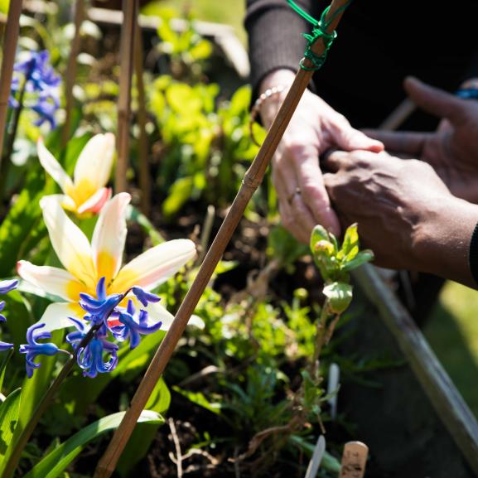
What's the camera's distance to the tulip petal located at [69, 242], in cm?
approximately 67 cm
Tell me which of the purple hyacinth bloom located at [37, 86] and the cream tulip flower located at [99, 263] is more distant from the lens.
the purple hyacinth bloom
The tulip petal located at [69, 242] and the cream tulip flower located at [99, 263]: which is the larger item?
the cream tulip flower
